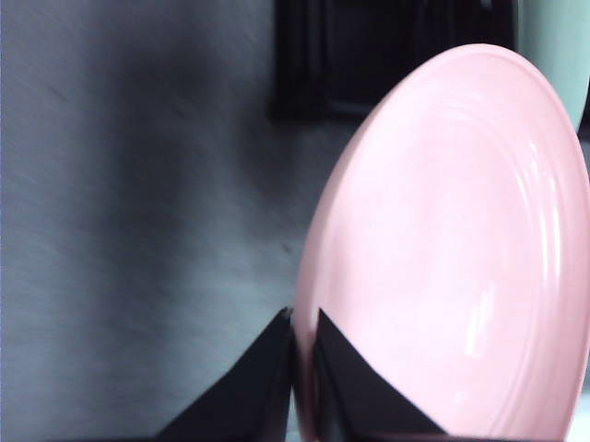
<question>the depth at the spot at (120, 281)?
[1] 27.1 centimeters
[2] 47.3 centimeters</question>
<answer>1</answer>
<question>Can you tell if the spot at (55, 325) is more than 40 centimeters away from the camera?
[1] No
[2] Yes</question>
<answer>1</answer>
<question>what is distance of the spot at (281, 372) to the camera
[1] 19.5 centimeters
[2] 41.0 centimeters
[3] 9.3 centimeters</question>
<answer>3</answer>
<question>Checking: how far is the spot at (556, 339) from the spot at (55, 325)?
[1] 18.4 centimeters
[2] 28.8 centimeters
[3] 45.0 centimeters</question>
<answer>2</answer>
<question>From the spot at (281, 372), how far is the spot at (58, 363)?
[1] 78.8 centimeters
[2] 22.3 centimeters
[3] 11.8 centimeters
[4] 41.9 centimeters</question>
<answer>2</answer>
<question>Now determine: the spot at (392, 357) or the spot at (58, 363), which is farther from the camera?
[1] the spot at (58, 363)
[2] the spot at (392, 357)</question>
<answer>1</answer>
